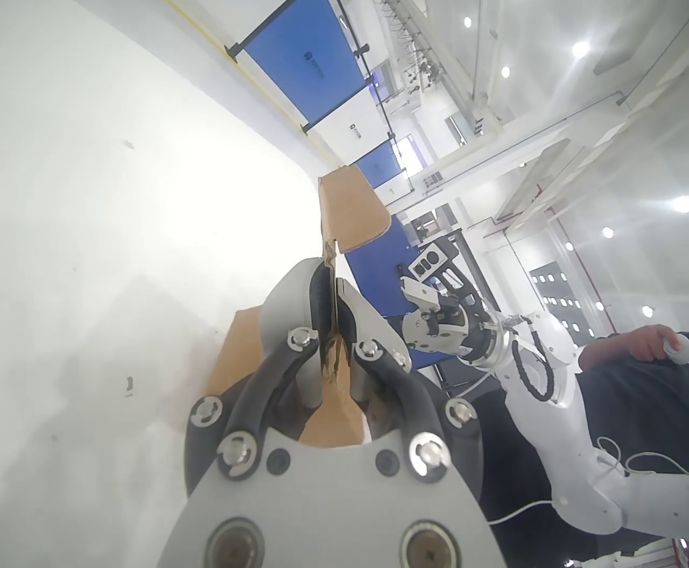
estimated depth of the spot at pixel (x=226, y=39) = 94 inches
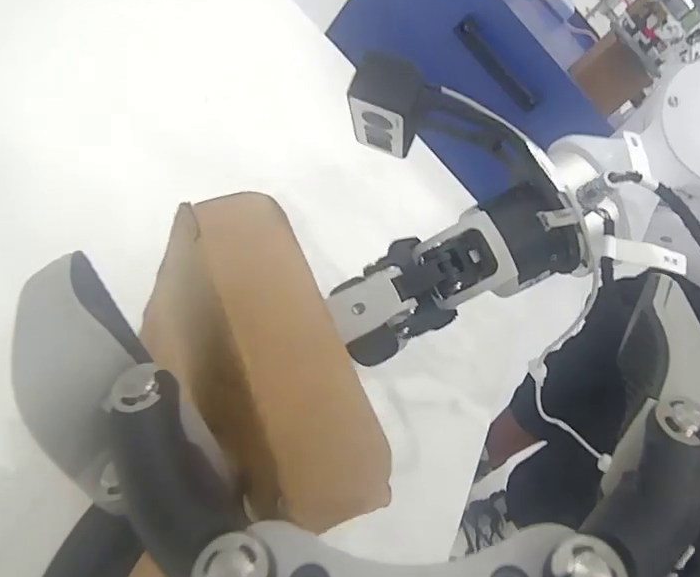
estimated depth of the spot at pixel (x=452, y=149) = 23 inches
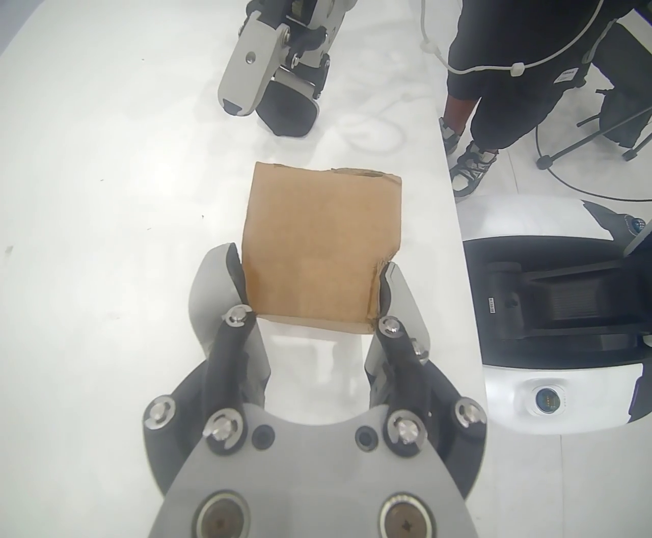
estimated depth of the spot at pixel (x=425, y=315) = 8 inches
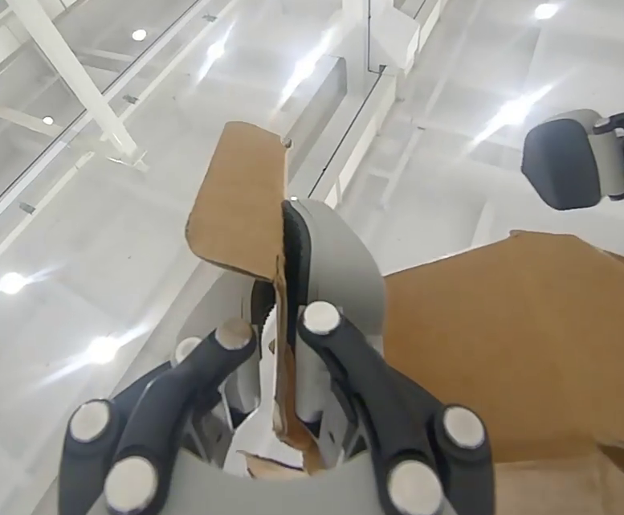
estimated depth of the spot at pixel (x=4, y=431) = 123 inches
